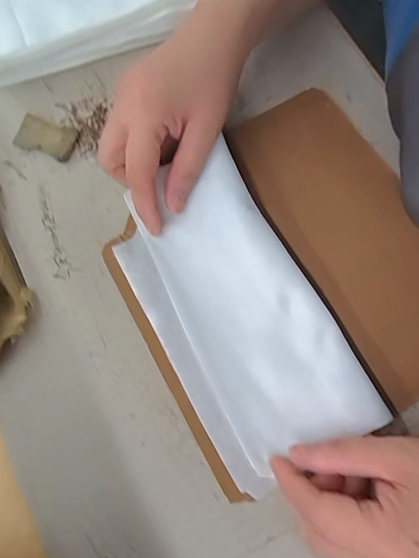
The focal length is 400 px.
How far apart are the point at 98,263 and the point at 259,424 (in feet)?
0.534

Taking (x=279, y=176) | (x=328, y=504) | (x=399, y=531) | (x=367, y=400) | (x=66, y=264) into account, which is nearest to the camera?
(x=399, y=531)

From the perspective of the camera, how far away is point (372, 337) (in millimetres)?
294

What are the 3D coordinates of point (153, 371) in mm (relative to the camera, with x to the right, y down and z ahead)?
(-39, 64, 271)

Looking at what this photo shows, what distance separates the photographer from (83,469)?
0.830 feet

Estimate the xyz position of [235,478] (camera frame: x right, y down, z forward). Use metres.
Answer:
(0.017, 0.129, 0.250)

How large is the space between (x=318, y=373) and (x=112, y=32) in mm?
303

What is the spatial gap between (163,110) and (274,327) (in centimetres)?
15.4

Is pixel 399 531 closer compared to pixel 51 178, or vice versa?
pixel 399 531

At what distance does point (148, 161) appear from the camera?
0.269 meters

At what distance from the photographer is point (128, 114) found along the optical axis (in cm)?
26.7

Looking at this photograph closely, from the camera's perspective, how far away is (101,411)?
0.875 feet

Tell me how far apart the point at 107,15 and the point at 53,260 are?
194mm

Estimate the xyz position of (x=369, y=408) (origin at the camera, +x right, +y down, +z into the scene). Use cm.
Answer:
(10.0, 8.1, 24.5)

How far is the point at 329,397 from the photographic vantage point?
0.830 feet

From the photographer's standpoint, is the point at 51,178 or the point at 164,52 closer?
the point at 164,52

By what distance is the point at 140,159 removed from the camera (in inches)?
10.56

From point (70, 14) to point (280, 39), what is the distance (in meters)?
0.165

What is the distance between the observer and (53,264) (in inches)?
11.73

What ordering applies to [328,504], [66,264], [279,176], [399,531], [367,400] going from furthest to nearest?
[279,176]
[66,264]
[367,400]
[328,504]
[399,531]

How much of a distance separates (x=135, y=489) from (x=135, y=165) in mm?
212

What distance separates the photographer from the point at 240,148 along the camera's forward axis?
328mm

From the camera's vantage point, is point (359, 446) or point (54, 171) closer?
point (359, 446)
